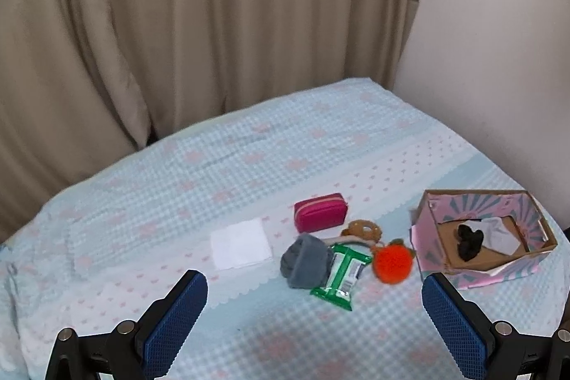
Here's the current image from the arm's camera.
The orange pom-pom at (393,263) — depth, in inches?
Somewhere near 17.2 in.
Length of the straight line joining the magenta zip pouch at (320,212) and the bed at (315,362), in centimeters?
Around 27.3 cm, point to point.
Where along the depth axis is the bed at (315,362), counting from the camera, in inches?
Approximately 14.1 in.
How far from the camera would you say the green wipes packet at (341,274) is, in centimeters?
It's about 43.3 cm away.
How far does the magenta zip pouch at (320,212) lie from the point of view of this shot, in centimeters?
Its depth is about 48.9 cm.
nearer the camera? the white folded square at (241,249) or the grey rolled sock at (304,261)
That would be the grey rolled sock.
